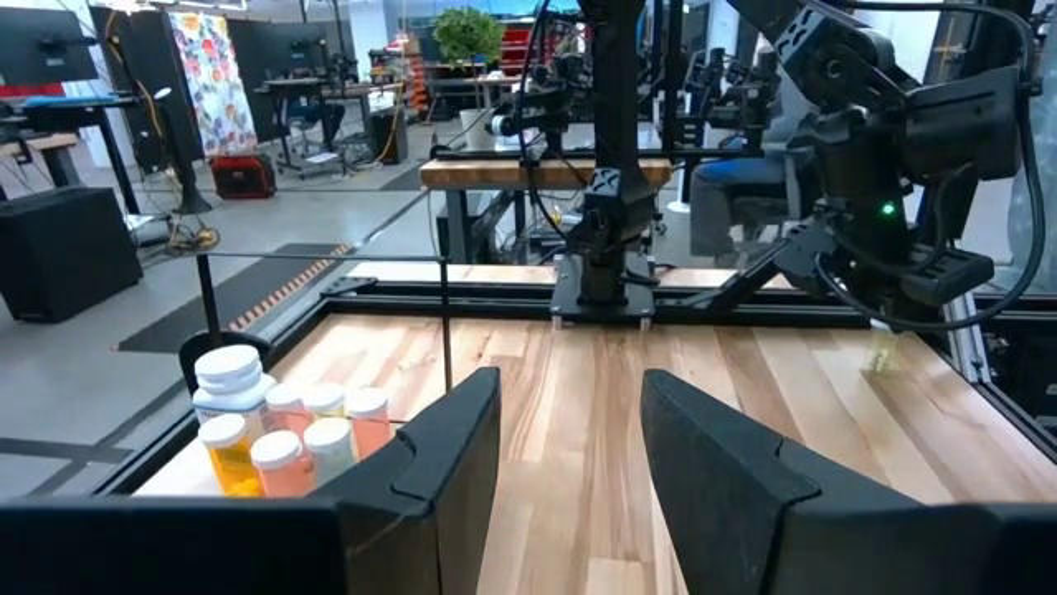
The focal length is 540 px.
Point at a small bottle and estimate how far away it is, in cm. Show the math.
Location: (284, 470)
Opposite edges: (258, 473), (302, 459)
Size in pixels = sqrt((302 - 258)^2 + (473 - 459)^2) = 46 px
Actual size ≈ 2.5 cm
Distance = focal length * actual size / size in pixels = 540 * 2.5 / 46 = 29.3 cm
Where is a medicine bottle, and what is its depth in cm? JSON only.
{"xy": [327, 435], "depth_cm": 32.6}
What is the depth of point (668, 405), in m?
0.087
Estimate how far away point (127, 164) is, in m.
3.831
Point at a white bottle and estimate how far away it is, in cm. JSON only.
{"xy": [236, 382], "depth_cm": 36.2}
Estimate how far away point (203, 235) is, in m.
3.569
